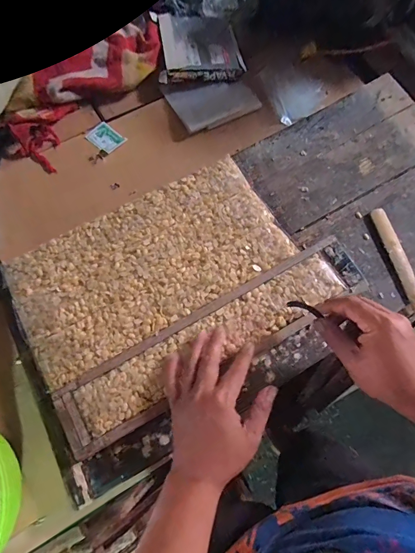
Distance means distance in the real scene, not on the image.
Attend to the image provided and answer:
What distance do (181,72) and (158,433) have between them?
598mm

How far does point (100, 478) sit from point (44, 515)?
93mm

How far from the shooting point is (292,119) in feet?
2.032

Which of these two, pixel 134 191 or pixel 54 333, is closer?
pixel 54 333

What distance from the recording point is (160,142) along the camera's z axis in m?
0.610

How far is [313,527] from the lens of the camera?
33.2 centimetres

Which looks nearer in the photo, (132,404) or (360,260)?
(132,404)

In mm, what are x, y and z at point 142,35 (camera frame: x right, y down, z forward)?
(-120, -443, 628)

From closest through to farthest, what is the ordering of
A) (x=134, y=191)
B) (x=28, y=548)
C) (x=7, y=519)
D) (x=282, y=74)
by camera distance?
(x=7, y=519)
(x=28, y=548)
(x=134, y=191)
(x=282, y=74)

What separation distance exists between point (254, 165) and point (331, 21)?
13.98 inches

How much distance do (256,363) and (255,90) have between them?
500mm

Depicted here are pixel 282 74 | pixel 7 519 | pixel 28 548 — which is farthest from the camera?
pixel 282 74

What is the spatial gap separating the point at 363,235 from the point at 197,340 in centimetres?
30.8

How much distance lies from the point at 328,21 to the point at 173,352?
68.4 cm

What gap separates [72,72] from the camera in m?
0.597

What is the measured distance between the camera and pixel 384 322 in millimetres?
346

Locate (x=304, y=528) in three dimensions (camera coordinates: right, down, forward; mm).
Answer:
(96, 252, 342)

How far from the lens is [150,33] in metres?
0.633

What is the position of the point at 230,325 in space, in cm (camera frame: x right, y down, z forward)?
(3.0, 6.3, 44.4)

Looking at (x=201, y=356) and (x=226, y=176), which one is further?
(x=226, y=176)

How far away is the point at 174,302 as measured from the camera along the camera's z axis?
45.4 cm

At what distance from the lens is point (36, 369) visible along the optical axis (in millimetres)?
438

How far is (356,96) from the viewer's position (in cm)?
60.3
